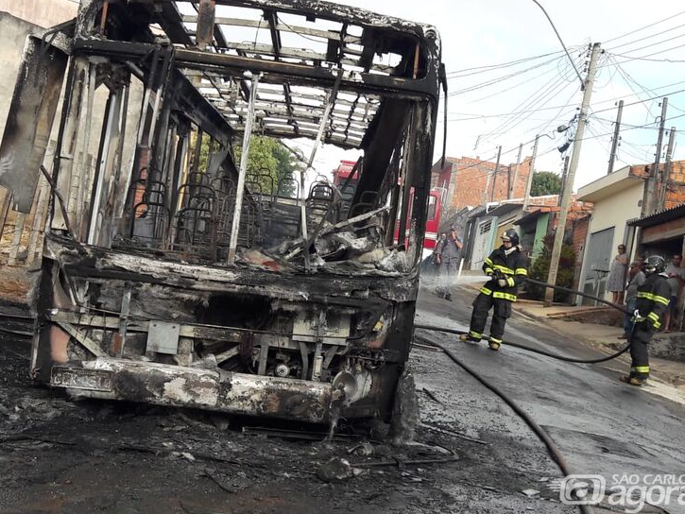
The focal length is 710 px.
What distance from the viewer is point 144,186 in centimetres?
548

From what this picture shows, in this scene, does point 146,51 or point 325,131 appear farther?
point 325,131

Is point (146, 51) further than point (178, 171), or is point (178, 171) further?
point (178, 171)

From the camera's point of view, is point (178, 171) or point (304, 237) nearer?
point (304, 237)

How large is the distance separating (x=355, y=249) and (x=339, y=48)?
4.85 ft

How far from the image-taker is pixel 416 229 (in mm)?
4721

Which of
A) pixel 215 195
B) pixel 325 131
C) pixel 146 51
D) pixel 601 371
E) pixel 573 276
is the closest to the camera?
pixel 146 51

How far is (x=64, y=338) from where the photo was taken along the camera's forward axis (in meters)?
4.27

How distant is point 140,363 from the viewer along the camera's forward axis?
4.11m

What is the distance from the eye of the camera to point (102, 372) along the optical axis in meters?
3.99

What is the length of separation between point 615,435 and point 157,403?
412 centimetres

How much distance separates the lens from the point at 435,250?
19.6 metres

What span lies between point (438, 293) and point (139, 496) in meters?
15.5

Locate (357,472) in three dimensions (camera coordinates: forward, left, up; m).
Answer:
(3.94, -0.08, -1.20)

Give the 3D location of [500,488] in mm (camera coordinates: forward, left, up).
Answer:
(4113, -918, -1349)

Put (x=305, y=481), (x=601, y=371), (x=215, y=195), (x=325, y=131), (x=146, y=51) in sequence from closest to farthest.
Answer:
1. (x=305, y=481)
2. (x=146, y=51)
3. (x=215, y=195)
4. (x=325, y=131)
5. (x=601, y=371)

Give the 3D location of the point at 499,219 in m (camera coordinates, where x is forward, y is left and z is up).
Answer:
(36.69, -8.15, 1.94)

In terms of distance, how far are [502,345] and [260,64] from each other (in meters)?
7.36

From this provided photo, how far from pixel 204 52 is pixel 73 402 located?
7.78 feet

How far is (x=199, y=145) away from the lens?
710cm

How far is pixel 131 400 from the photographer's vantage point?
4.07 m

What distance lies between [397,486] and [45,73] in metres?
3.21

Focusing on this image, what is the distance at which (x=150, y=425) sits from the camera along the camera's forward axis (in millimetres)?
4214
